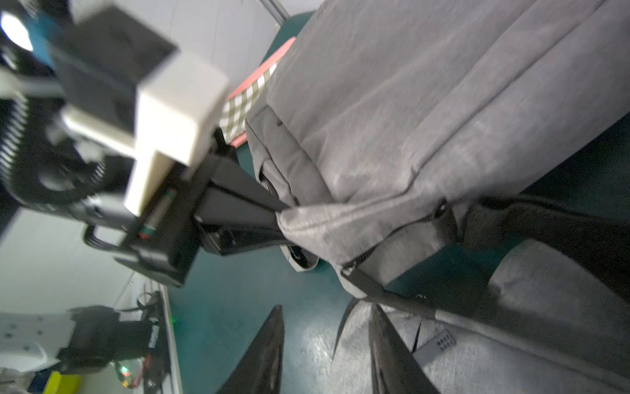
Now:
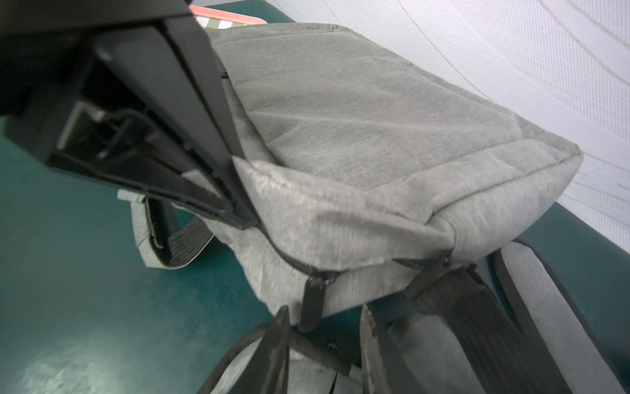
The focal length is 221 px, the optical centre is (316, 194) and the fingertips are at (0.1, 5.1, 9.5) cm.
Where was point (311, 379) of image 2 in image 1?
[400, 324]
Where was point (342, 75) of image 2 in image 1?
[355, 43]
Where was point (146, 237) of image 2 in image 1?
[289, 255]
